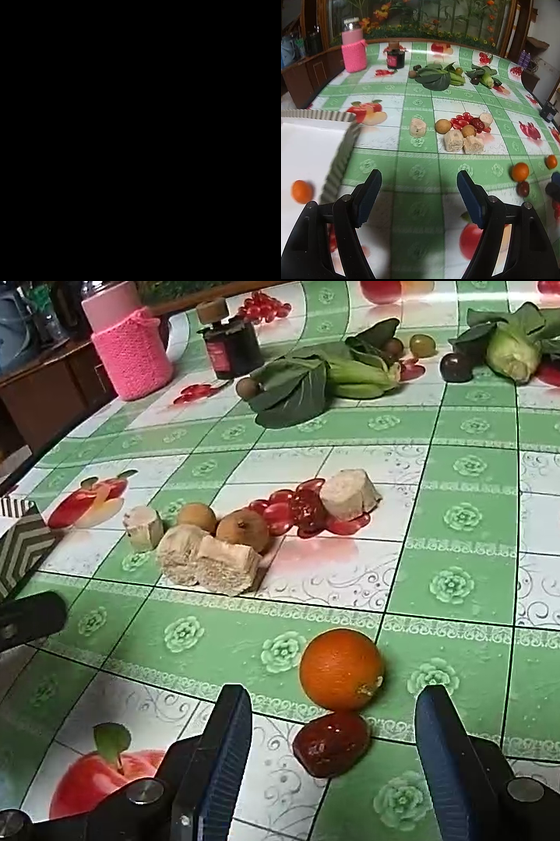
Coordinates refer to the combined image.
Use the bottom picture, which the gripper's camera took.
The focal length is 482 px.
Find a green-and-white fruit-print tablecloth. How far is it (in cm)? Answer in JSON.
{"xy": [477, 508], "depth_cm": 25.2}
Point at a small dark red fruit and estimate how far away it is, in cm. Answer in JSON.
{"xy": [332, 743], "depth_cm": 16.1}
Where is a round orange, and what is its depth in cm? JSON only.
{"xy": [343, 669], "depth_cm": 17.0}
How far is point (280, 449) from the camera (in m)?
0.346
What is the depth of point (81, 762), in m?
0.188
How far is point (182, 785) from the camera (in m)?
0.080
